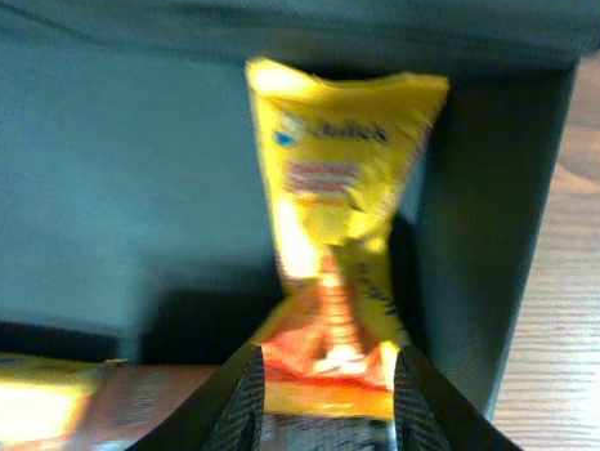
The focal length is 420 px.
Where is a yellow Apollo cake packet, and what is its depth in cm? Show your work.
Location: (341, 129)
Opposite edges: (313, 414), (347, 82)
Size in the image = sqrt((347 - 313)^2 + (414 - 82)^2) = 334 px
Real size: about 10.1 cm
Depth = focal length * real size / size in the image = 420 * 10.1 / 334 = 12.7 cm
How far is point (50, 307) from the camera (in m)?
0.162
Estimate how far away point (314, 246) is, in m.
0.126
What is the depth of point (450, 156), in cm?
13.5
